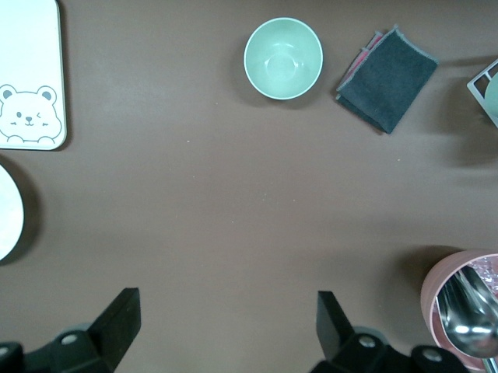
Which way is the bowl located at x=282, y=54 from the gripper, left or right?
Right.
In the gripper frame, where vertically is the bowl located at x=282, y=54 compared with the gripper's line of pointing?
23.9cm up.
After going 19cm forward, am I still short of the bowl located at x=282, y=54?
Yes.
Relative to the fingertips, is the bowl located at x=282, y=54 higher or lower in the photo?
Higher.
